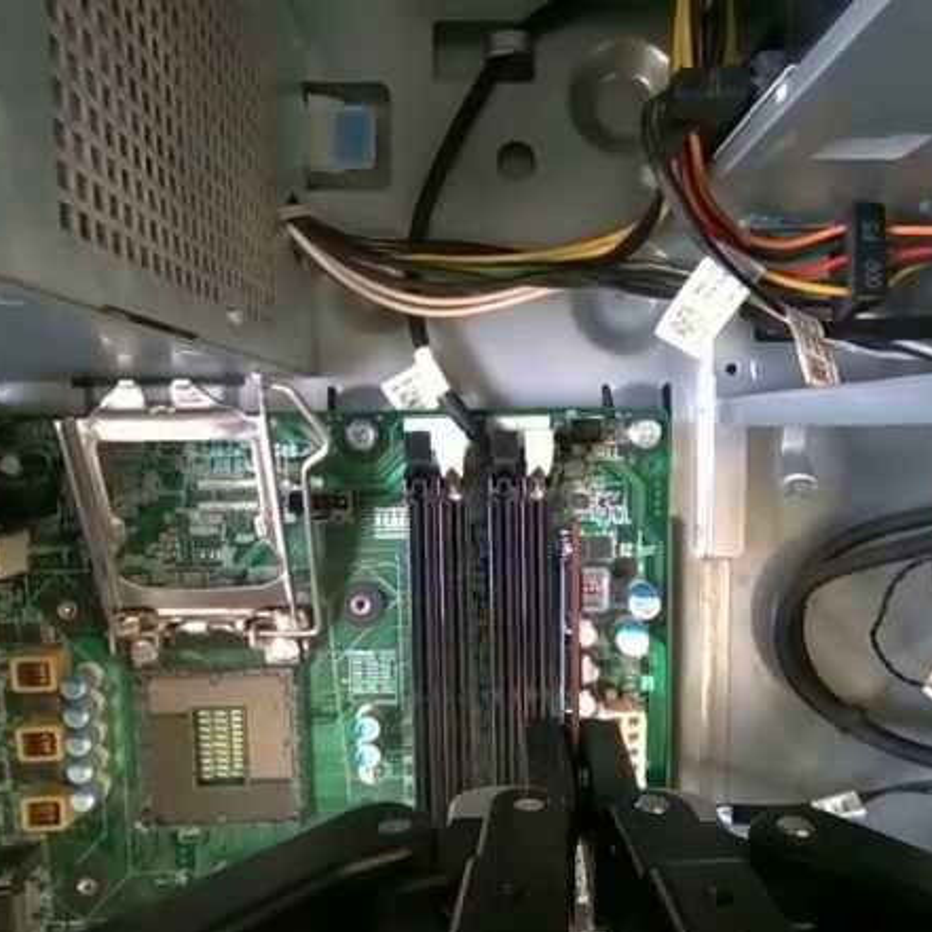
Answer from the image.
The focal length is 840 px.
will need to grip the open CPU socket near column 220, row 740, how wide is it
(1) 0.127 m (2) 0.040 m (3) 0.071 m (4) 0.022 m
2
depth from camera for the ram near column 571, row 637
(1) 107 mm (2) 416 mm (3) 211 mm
3
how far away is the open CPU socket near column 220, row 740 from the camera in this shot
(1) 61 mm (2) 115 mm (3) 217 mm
3
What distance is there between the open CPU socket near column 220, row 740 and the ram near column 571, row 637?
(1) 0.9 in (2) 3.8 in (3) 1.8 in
2
